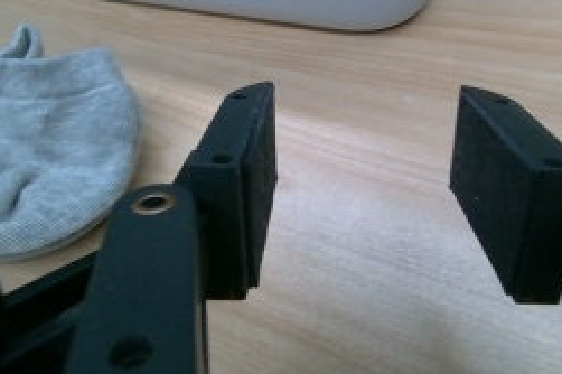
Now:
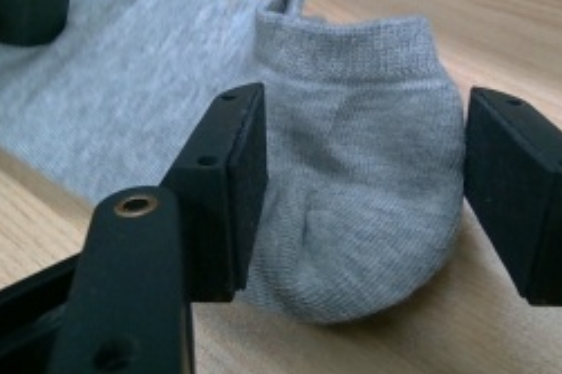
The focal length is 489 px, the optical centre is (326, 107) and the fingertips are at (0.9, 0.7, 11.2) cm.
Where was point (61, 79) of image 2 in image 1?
out of view
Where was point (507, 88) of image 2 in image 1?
[198, 101]
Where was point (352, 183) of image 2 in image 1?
[65, 166]
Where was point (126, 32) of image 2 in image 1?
out of view
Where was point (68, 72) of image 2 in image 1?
out of view
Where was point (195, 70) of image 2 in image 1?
out of view
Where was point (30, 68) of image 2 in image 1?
out of view
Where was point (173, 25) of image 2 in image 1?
out of view
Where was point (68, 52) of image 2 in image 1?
out of view
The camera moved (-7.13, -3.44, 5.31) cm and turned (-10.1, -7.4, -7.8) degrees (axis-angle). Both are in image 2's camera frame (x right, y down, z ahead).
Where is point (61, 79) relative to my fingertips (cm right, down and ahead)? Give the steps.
In image 1: out of view, so can't triangulate
Depth ≈ 14.4 cm
Right of the camera = (x − centre x) × depth ÷ focal length = (61 − 326) × 14.4 ÷ 489 = -7.8 cm
Down from the camera = (y − centre y) × depth ÷ focal length = (79 − 107) × 14.4 ÷ 489 = -0.8 cm
Offset = (right, down, depth) − fingertips = (-7.8, -0.8, 14.4) − (0.9, 0.7, 11.2) = (-8.7, -1.5, 3.2) cm
Between the fingers? no
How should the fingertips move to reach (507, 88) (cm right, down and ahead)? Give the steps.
In image 1: (198, 101)
Lens distortion: small
Corrected for the turn = (198, 101) rotated by (10.1, 7.4, 7.8) degrees = (270, 2)
Shift in x = 270 − 507 = -237 px
Pixels from centre = 270 − 326 = -56 px
Depth = (focal length × move right − pixels from centre × move ahead) ÷ shift = (489 × (-7.13) − (-56) × 5.31) ÷ (-237) = (-3486.57 − (-297.36)) ÷ (-237) = -3189.21 ÷ (-237) = 13.5 cm
Right of the camera = (x − centre x) × depth ÷ focal length = (507 − 326) × 13.5 ÷ 489 = 5.0 cm
Down from the camera = (y − centre y) × depth ÷ focal length = (88 − 107) × 13.5 ÷ 489 = -0.5 cm
Offset = (right, down, depth) − fingertips = (5.0, -0.5, 13.5) − (0.9, 0.7, 11.2) = (4.1, -1.2, 2.3) cm
Between the fingers? no
